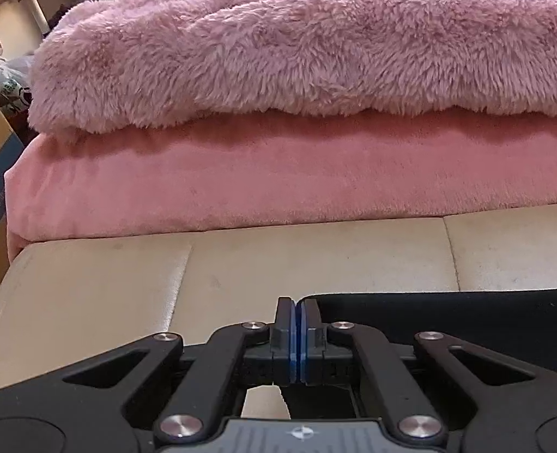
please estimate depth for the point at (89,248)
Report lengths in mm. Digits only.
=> 354
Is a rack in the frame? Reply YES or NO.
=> NO
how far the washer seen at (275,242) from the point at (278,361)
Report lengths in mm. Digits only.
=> not in frame
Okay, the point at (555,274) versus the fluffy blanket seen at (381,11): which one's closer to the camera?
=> point at (555,274)
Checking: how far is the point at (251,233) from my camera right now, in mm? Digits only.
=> 321
